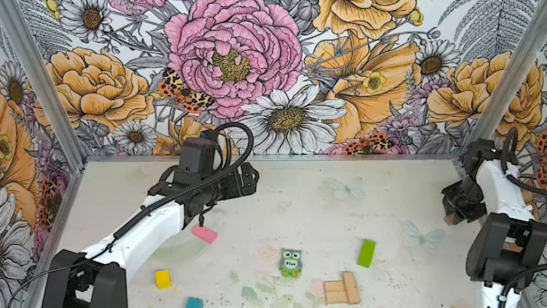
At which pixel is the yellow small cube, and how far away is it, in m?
(163, 276), 0.970 m
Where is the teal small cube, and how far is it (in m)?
(194, 307), 0.934 m
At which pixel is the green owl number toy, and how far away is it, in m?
(290, 263), 0.986 m
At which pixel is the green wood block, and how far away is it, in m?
(366, 247), 1.015 m
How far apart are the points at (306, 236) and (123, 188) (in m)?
0.536
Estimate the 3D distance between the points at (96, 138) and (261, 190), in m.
0.519
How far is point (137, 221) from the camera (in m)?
0.592
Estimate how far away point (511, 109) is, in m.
1.086
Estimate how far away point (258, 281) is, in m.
0.985
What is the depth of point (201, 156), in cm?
71.9
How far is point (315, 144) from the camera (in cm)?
124.8
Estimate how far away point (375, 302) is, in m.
0.945
